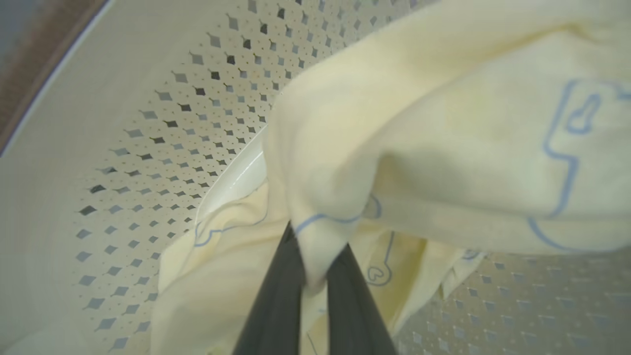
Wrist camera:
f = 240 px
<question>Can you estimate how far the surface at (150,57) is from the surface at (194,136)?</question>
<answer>2.3 inches</answer>
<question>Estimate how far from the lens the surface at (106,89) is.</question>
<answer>3.9 inches</answer>
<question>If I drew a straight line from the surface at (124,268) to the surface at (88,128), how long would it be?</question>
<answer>3.6 inches</answer>
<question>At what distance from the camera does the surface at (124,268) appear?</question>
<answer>5.8 inches</answer>
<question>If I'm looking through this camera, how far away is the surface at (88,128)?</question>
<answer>4.1 inches</answer>
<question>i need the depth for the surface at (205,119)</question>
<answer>5.8 inches</answer>
